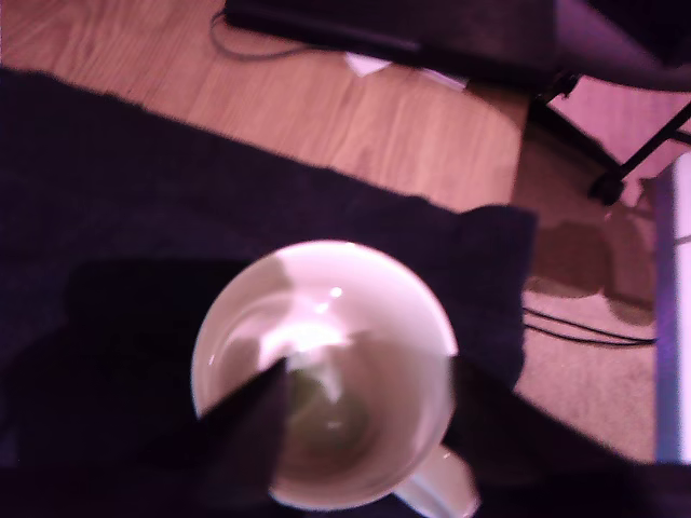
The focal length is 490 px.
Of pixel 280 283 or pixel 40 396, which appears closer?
pixel 280 283

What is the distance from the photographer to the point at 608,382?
108.5 cm

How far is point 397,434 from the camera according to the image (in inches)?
6.43

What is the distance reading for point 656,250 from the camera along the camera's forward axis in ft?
1.032

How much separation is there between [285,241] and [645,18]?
6.95 inches

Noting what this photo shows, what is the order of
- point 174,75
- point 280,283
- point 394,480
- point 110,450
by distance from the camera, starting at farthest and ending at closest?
point 174,75
point 110,450
point 280,283
point 394,480

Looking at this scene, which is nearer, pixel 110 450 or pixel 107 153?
pixel 110 450

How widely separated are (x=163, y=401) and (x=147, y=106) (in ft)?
0.527

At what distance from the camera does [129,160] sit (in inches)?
9.31

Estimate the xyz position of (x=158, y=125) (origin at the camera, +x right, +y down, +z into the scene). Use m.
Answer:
(-0.099, -0.071, 0.253)

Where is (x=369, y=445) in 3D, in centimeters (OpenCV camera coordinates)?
(0.7, 6.3, 17.0)

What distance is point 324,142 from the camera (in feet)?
0.914

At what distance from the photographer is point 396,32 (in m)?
0.297

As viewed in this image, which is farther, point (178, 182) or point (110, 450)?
point (178, 182)

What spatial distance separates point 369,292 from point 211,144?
0.446ft

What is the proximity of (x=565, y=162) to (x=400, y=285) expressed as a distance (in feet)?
4.325

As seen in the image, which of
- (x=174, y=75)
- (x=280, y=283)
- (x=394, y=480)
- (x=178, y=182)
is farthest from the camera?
(x=174, y=75)

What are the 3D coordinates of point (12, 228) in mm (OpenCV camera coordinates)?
(-145, -15, 211)

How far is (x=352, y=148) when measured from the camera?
0.920ft

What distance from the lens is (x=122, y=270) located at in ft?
0.702

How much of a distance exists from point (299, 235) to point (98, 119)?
11.4 cm

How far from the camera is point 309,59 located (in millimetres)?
300

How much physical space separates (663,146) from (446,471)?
5.187ft
